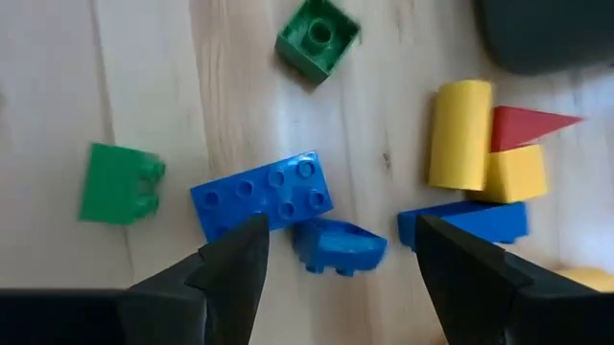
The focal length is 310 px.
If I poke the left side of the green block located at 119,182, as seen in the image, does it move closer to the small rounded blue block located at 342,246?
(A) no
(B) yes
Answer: (B) yes
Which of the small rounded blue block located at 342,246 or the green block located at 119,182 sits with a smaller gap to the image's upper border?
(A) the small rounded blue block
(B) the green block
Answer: (B) the green block
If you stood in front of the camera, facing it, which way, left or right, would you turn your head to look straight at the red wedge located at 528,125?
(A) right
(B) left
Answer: (B) left
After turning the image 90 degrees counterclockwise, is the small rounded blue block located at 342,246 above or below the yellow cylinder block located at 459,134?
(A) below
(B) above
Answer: (A) below
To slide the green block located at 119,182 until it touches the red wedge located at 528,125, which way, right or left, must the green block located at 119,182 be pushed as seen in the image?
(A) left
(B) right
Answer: (B) right
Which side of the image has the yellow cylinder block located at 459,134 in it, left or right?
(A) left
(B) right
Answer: (B) right
